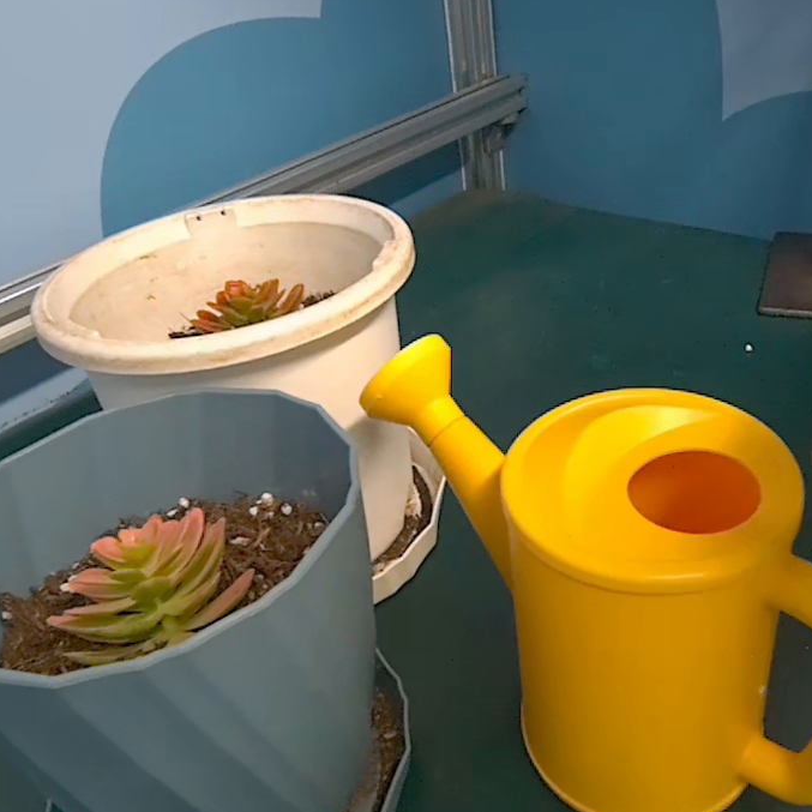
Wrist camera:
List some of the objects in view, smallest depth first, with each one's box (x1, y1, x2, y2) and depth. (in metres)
- green succulent plant: [47, 506, 253, 666], 0.253 m
- green succulent plant: [188, 278, 323, 333], 0.365 m
- white flower pot: [32, 196, 414, 558], 0.382 m

